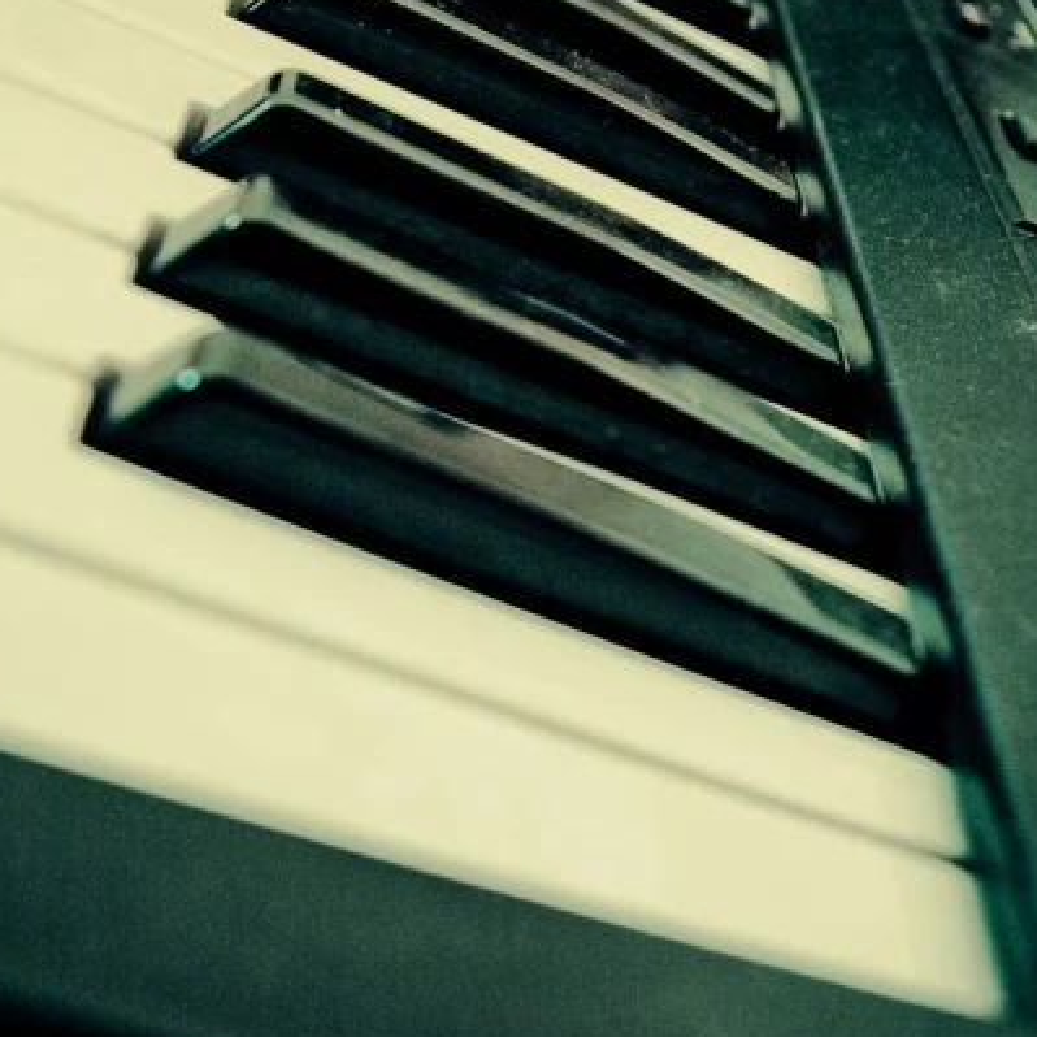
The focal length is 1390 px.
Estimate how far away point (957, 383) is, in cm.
15.0
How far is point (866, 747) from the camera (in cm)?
12.6
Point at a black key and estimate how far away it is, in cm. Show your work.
Pixel: (515, 521)
Edges: (102, 380), (913, 669)
Size in the image = √((913 - 102)² + (669 - 380)²) = 861 px
True size ≈ 7.6 cm
Distance from the camera = focal length · true size / size in the image = 1390 · 7.6 / 861 = 12.3 cm
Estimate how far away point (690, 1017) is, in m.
0.100
